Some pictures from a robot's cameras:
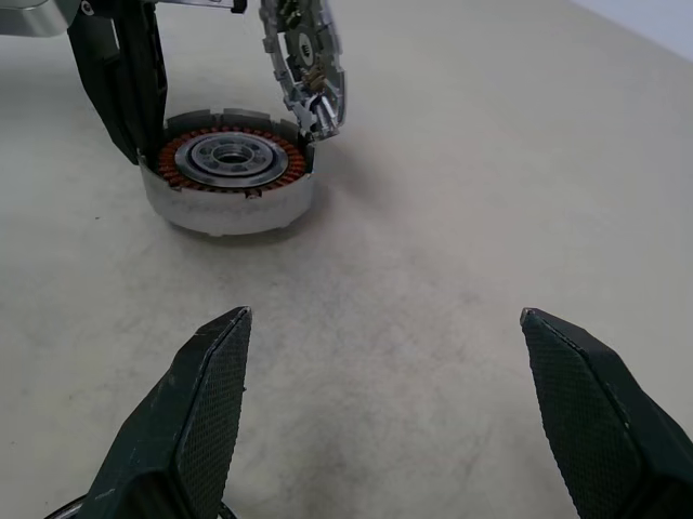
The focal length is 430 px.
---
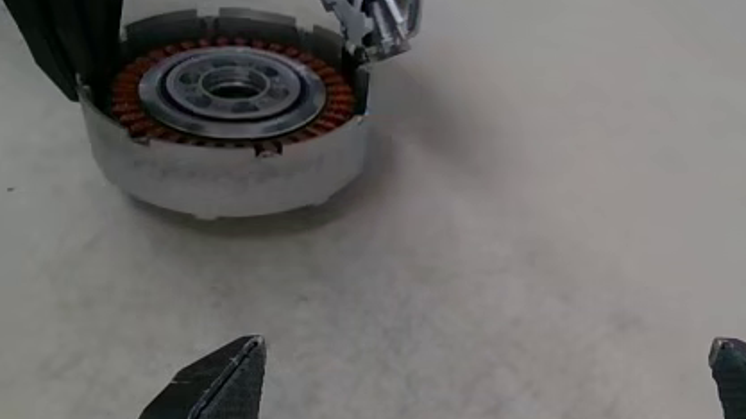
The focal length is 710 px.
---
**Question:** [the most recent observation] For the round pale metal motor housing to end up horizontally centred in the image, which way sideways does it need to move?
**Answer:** right

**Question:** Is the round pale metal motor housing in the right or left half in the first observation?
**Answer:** left

